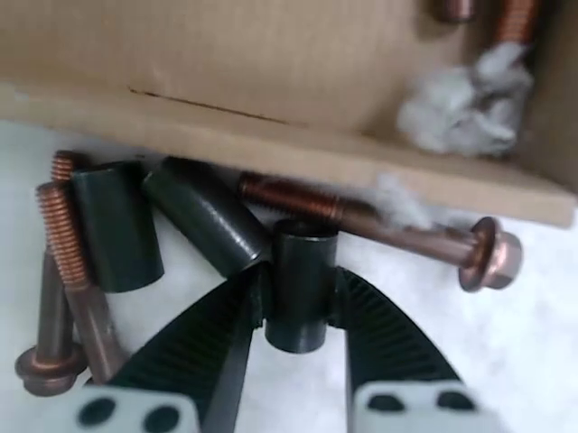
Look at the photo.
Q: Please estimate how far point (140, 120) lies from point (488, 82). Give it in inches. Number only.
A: 3.0
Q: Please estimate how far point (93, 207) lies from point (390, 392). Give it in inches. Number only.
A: 3.5
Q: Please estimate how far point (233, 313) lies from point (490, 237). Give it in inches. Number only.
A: 2.7
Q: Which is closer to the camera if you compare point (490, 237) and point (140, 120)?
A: point (140, 120)
